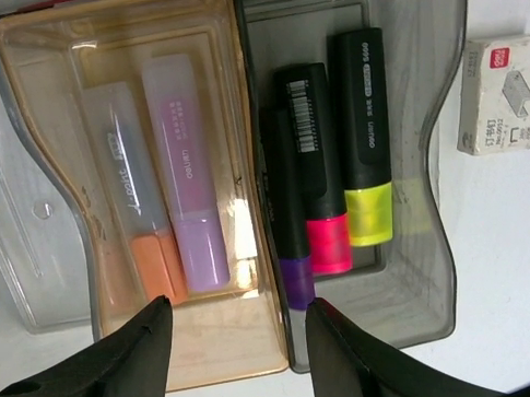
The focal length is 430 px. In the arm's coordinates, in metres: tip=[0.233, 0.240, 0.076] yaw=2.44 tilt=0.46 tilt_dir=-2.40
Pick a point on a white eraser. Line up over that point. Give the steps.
White eraser: at (499, 66)
Going straight down, the gripper lands at: (229, 218)
Offset right in the picture ≈ 0.129 m
Offset up in the picture ≈ 0.077 m
Picture right, in the arm's axes = (cos(yaw), sin(yaw)) = (cos(2.44), sin(2.44)) = (-0.764, 0.645)
Picture up, in the arm's axes = (-sin(yaw), cos(yaw)) = (-0.645, -0.764)
Move = offset right × picture right + offset up × picture up = 0.129 × (-0.764, 0.645) + 0.077 × (-0.645, -0.764) = (-0.148, 0.024) m
New position = tip + move = (0.233, 0.240) + (-0.148, 0.024) = (0.085, 0.264) m
Distance to move = √((-0.148)² + 0.024²) = 0.150 m
Already lined up (within 0.02 m)? 0.150 ≥ 0.02, so no
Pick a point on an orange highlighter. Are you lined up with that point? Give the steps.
Orange highlighter: at (109, 104)
Going straight down, the gripper lands at: (229, 218)
Offset right in the picture ≈ -0.055 m
Offset up in the picture ≈ 0.060 m
Picture right, in the arm's axes = (cos(yaw), sin(yaw)) = (cos(2.44), sin(2.44)) = (-0.764, 0.645)
Picture up, in the arm's axes = (-sin(yaw), cos(yaw)) = (-0.645, -0.764)
Move = offset right × picture right + offset up × picture up = -0.055 × (-0.764, 0.645) + 0.060 × (-0.645, -0.764) = (0.003, -0.081) m
New position = tip + move = (0.233, 0.240) + (0.003, -0.081) = (0.236, 0.159) m
Distance to move = √(0.003² + (-0.081)²) = 0.081 m
Lined up (within 0.02 m)? 0.081 ≥ 0.02, so no
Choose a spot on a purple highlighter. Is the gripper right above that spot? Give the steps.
Purple highlighter: at (167, 74)
Going straight down, the gripper lands at: (229, 218)
Offset right in the picture ≈ -0.026 m
Offset up in the picture ≈ 0.073 m
Picture right, in the arm's axes = (cos(yaw), sin(yaw)) = (cos(2.44), sin(2.44)) = (-0.764, 0.645)
Picture up, in the arm's axes = (-sin(yaw), cos(yaw)) = (-0.645, -0.764)
Move = offset right × picture right + offset up × picture up = -0.026 × (-0.764, 0.645) + 0.073 × (-0.645, -0.764) = (-0.027, -0.073) m
New position = tip + move = (0.233, 0.240) + (-0.027, -0.073) = (0.206, 0.167) m
Distance to move = √((-0.027)² + (-0.073)²) = 0.078 m
Lined up (within 0.02 m)? 0.078 ≥ 0.02, so no
